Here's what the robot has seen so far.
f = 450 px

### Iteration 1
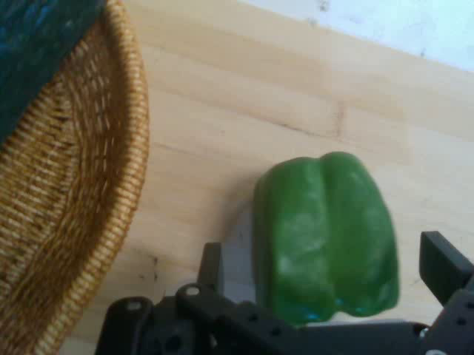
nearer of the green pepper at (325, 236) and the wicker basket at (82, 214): The green pepper.
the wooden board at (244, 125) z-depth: 26.3 cm.
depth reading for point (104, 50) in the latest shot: 21.0 cm.
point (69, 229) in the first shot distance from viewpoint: 23.0 cm.

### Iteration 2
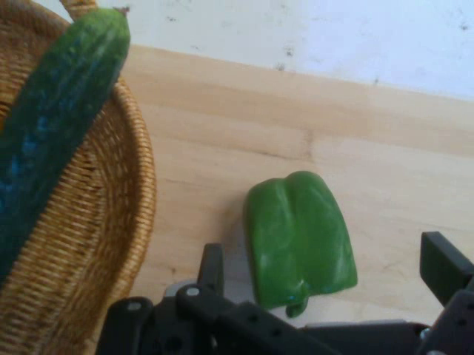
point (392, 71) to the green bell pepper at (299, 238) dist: 17.9 cm.
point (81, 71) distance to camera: 22.8 cm.
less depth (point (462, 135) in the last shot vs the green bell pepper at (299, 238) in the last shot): The green bell pepper at (299, 238) in the last shot.
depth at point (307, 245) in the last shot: 25.5 cm.

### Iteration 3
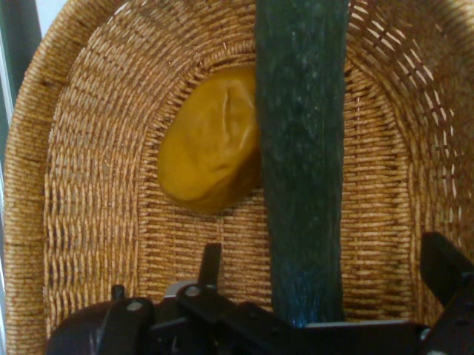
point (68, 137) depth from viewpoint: 27.9 cm.
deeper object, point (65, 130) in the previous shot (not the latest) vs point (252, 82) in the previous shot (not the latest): Point (252, 82) in the previous shot (not the latest).

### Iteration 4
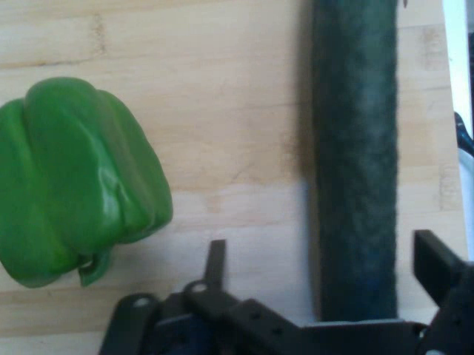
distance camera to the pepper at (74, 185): 17.2 cm.
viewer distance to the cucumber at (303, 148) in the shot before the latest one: 18.8 cm.
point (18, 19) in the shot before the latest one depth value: 41.9 cm.
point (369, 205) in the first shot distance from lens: 19.8 cm.
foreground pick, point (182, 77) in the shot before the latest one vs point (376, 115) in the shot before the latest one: Point (376, 115) in the shot before the latest one.
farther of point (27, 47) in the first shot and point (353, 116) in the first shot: Point (353, 116) in the first shot.
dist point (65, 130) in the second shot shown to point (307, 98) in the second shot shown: 18.2 cm.
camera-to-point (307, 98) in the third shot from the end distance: 34.3 cm.
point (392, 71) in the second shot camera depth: 35.8 cm.
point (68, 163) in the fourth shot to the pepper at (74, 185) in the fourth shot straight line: 0.9 cm.
